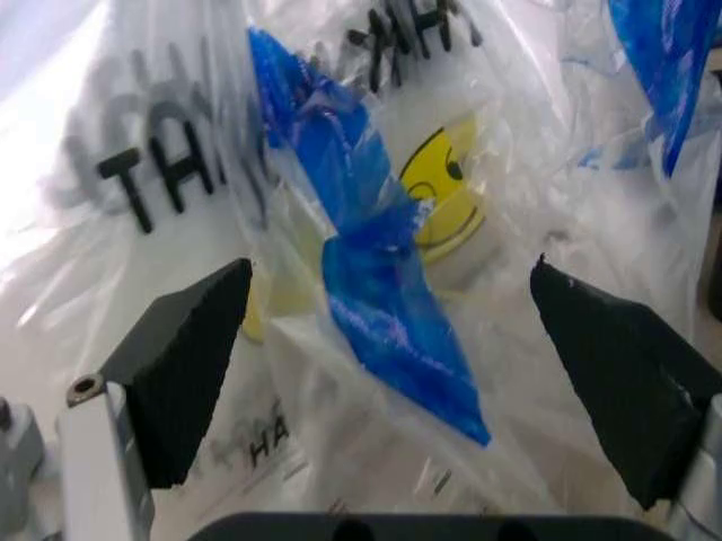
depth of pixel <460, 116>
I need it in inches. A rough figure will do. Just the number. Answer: 9
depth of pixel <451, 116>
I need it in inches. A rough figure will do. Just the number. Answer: 9
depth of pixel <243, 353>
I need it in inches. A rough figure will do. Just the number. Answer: 8
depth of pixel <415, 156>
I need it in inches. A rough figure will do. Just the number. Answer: 9
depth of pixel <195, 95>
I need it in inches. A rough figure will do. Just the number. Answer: 7
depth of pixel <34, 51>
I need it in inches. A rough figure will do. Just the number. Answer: 6
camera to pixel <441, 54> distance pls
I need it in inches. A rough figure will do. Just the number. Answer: 9
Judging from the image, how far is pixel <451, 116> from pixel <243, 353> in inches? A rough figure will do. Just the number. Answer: 7
